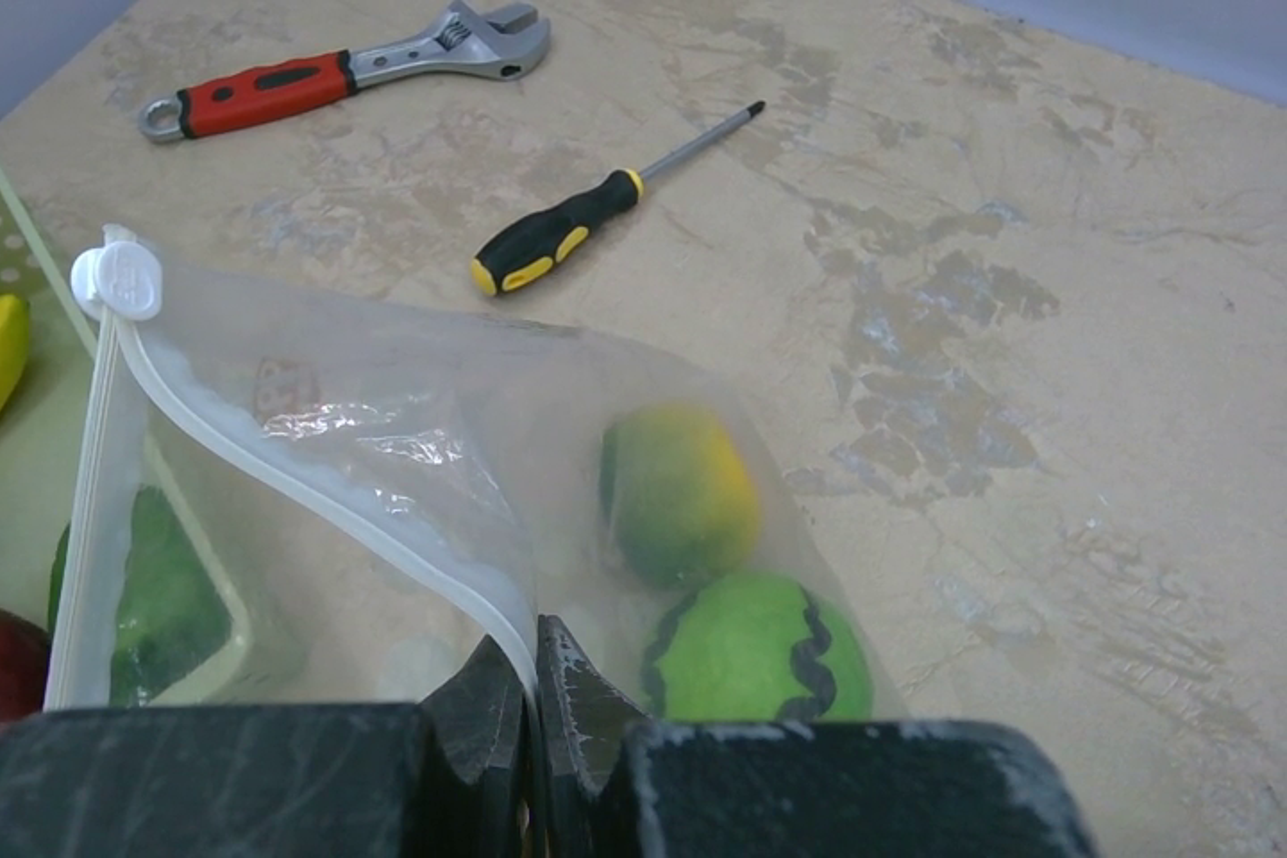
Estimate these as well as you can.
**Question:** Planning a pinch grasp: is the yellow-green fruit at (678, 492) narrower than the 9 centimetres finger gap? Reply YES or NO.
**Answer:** YES

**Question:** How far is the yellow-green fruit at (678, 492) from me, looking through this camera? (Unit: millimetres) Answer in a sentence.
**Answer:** The distance between the lens and the yellow-green fruit at (678, 492) is 359 millimetres.

